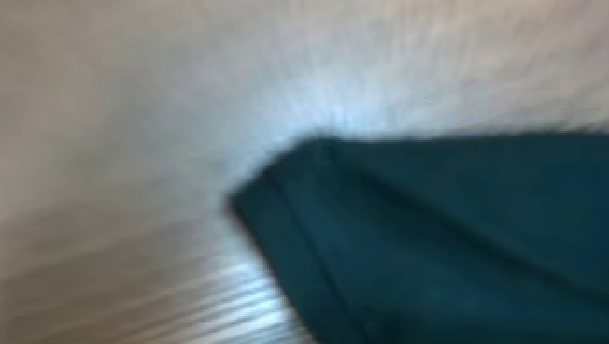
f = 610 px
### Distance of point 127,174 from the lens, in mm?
Around 212mm

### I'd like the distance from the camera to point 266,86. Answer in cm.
Around 22.4cm

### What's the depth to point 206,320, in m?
Around 0.208m

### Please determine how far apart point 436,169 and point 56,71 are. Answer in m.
Around 0.141m

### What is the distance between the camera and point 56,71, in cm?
Around 21.5cm

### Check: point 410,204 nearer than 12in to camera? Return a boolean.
True

